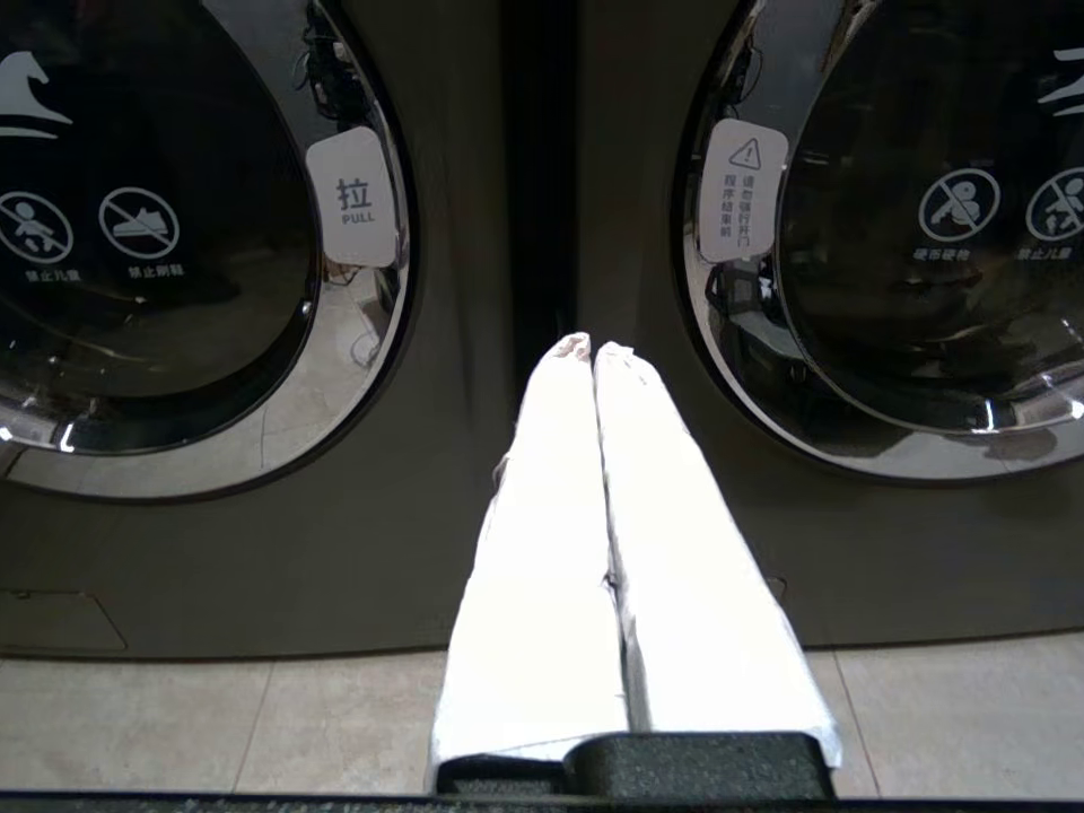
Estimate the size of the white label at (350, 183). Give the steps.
Real size ≈ 9.4 cm
Endpoints: (341, 134), (367, 266)
Size in pixels = sqrt((367 - 341)^2 + (266 - 134)^2) = 135 px
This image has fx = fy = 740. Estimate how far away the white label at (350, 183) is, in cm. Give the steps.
Distance = focal length * real size / size in pixels = 740 * 9.4 / 135 = 51.5 cm
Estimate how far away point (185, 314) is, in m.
0.581
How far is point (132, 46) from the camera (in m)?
0.458
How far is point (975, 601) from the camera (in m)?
0.811
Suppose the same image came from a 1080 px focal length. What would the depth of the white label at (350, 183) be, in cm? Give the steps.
Distance = focal length * real size / size in pixels = 1080 * 9.4 / 135 = 75.2 cm
